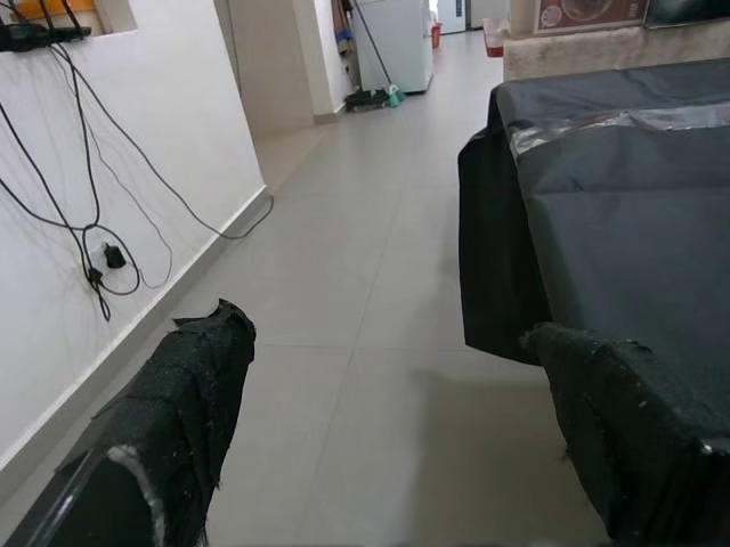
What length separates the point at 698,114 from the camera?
381 mm

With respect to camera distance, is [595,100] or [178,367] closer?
[178,367]

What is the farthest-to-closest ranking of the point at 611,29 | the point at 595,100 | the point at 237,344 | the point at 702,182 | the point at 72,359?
the point at 72,359 > the point at 611,29 > the point at 595,100 > the point at 702,182 > the point at 237,344

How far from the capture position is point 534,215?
302mm

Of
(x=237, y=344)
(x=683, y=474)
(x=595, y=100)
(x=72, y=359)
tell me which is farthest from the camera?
(x=72, y=359)

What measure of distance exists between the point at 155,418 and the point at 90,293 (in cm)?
132.9

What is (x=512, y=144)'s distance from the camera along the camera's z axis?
0.437 metres

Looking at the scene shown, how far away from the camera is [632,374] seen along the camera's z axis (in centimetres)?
7.2

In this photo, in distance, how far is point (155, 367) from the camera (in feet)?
0.244

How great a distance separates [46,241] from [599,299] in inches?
47.80

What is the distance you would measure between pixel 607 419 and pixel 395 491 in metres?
0.877

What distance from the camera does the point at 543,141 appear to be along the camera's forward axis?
0.394 meters

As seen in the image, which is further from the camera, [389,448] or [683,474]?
[389,448]

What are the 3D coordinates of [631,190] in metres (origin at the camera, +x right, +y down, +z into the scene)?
(0.170, -0.053, 0.297)

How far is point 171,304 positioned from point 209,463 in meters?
1.522

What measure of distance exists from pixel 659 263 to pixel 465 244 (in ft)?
1.757

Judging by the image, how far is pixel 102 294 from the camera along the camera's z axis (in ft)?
4.042

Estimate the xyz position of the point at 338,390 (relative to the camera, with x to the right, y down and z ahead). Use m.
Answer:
(-0.067, 0.278, 1.098)

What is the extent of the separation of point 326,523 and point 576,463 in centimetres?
86.3

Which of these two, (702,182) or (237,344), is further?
(702,182)

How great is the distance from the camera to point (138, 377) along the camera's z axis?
0.072 meters

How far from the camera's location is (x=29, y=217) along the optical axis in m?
1.038

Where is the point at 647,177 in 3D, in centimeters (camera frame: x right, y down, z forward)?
(18.7, -6.4, 30.9)
